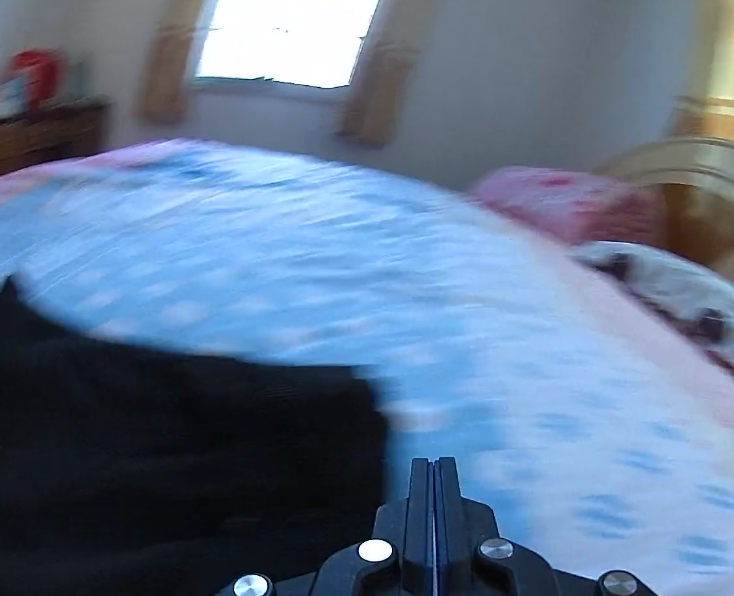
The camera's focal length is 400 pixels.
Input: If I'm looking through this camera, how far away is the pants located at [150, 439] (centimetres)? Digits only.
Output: 14.6
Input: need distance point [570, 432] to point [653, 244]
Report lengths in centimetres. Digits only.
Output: 124.8
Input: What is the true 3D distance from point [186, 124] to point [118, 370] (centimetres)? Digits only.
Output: 253.3
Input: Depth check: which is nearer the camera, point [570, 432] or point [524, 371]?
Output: point [570, 432]
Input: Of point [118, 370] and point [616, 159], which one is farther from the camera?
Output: point [616, 159]
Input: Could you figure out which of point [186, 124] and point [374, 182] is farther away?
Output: point [186, 124]
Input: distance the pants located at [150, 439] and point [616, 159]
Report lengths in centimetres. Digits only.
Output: 180.7
